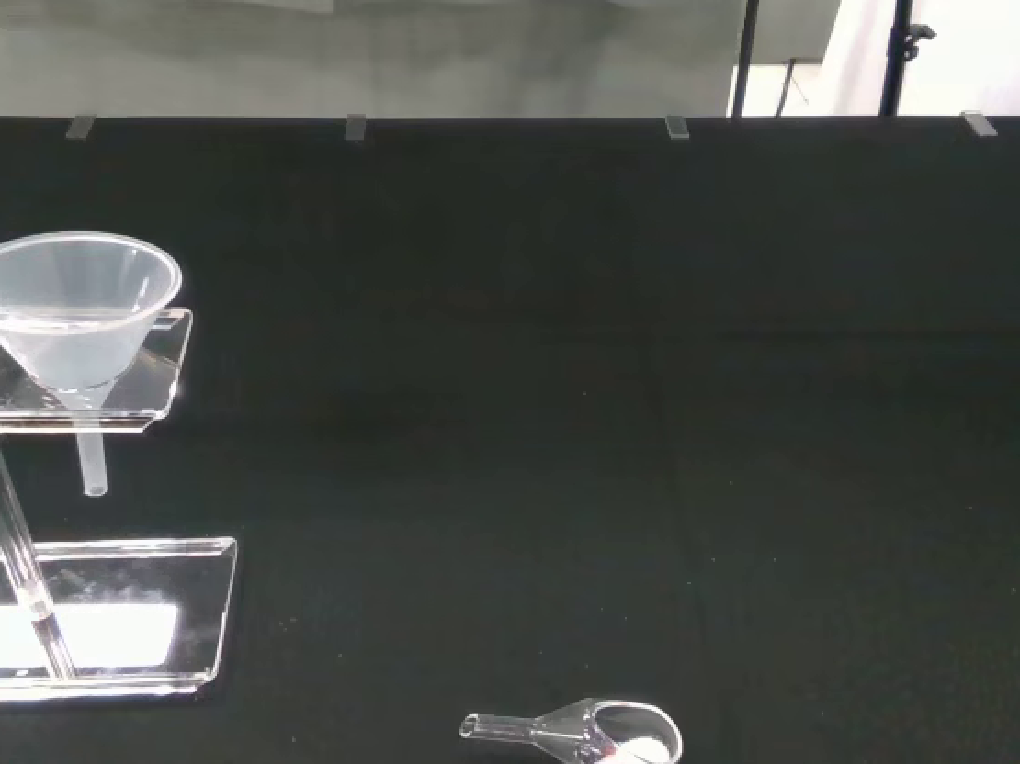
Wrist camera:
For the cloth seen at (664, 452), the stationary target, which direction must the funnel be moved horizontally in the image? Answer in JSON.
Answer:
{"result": "right"}
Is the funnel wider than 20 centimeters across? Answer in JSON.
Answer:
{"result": false}
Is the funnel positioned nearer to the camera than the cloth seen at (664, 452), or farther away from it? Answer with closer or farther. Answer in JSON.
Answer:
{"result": "closer"}
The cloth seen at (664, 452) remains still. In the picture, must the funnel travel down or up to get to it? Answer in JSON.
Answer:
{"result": "down"}
